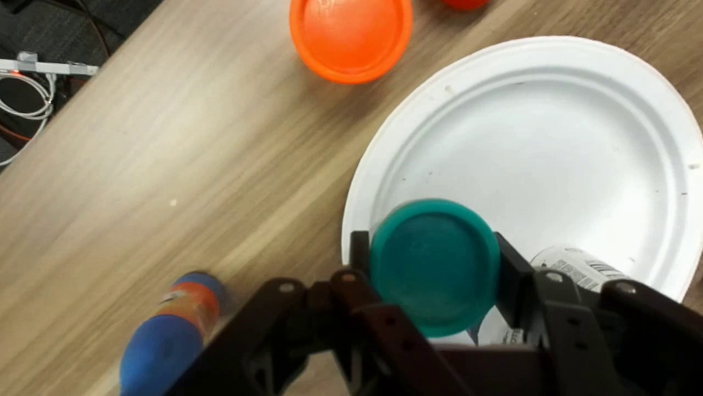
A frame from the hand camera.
Is point [73, 289] nearer to the point the photo was taken from than point [465, 274]? Write 1 for yes and 0 for no.

0

Check whether the distance from the camera to point [552, 318] is below 5.4 centimetres. Write 1 for yes and 0 for no.

0

how much deeper in the frame is point [584, 270] than point [331, 58]

Approx. 5.3 centimetres

